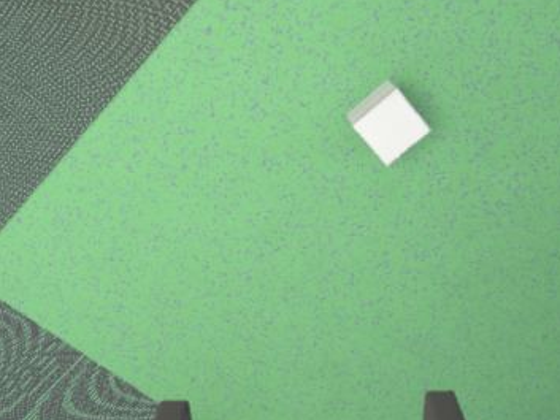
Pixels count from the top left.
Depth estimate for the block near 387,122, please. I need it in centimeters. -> 33.6 cm.
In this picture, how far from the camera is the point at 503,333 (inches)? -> 17.8 in.
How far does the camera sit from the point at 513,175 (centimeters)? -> 39.2 cm.
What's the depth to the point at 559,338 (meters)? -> 0.455 m.
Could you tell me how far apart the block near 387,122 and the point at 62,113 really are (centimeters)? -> 88.4 cm.
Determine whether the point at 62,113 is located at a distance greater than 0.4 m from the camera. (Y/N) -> Y.
